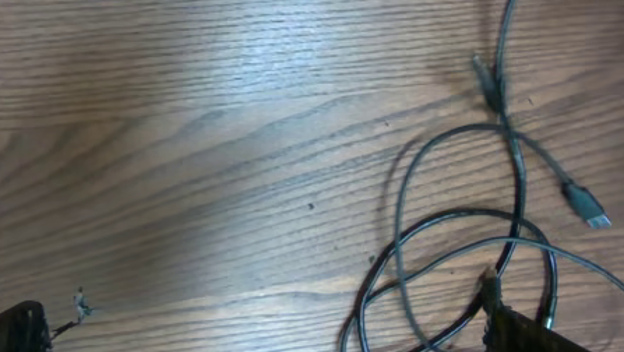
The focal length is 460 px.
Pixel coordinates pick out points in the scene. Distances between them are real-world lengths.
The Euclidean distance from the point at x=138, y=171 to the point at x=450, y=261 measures 22 cm.
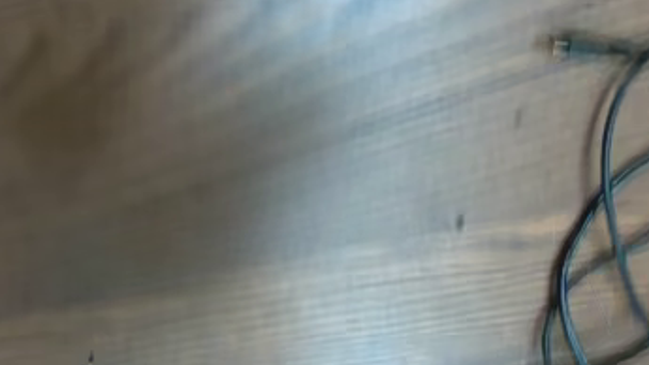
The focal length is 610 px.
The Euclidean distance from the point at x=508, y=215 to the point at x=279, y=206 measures 11 cm.
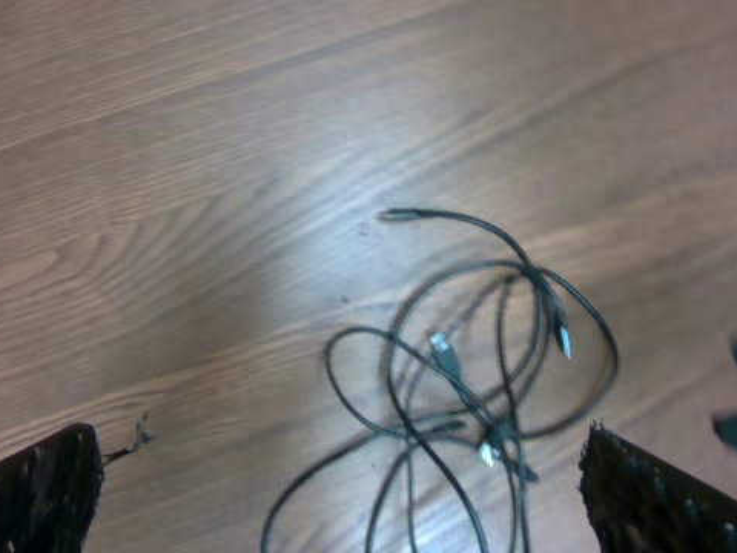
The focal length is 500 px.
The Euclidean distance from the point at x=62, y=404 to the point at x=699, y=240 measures 56 cm.
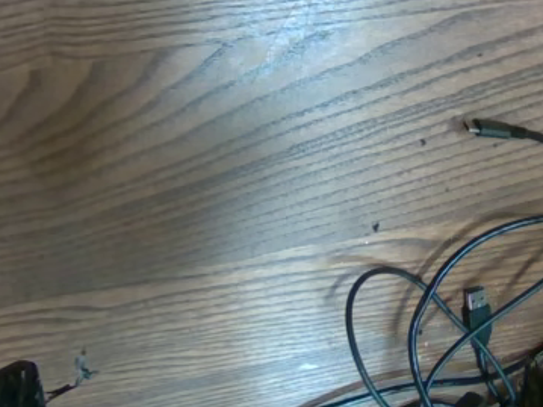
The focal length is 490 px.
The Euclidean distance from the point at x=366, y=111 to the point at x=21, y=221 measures 20 cm.
